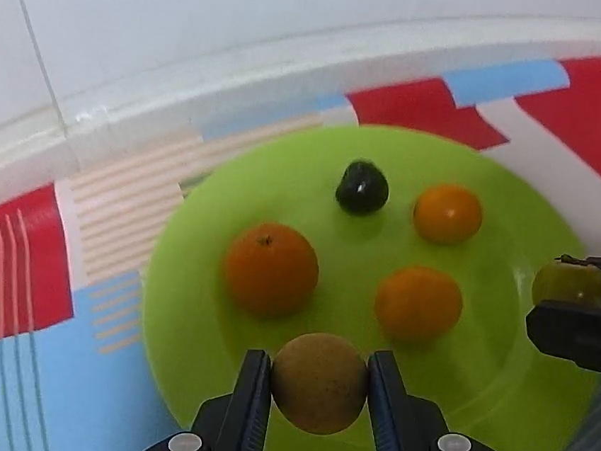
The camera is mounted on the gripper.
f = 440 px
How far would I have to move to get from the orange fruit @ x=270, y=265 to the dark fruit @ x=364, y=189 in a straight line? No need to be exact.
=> 7 cm
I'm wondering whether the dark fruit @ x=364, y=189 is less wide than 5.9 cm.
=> Yes
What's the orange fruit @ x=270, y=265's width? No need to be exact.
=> 4 cm
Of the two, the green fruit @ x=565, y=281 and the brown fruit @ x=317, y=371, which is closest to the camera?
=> The brown fruit
